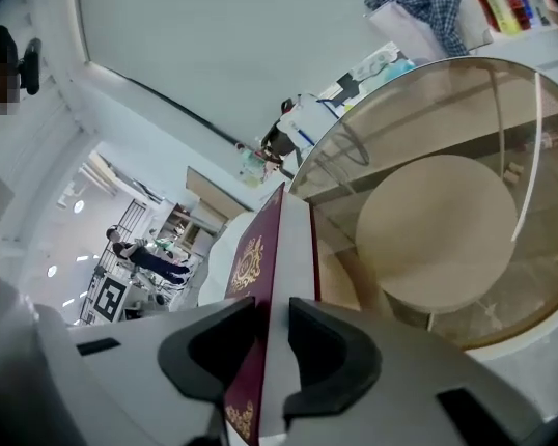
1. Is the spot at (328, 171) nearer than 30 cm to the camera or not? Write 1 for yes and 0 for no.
0
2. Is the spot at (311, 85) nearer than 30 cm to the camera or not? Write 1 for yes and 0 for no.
0
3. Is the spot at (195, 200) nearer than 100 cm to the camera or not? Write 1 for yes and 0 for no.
0
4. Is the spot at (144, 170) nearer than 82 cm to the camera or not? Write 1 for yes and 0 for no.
0
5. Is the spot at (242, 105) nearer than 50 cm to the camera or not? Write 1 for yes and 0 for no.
0
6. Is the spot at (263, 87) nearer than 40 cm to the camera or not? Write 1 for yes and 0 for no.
0
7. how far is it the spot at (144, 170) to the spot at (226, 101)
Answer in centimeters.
207.4 cm
